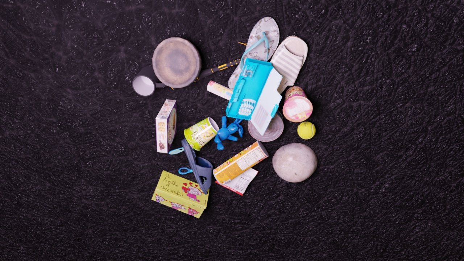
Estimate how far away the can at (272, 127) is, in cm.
123.0
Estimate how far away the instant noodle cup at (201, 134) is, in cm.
125.0
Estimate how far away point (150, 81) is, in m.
1.113
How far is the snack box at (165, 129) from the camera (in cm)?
120.9
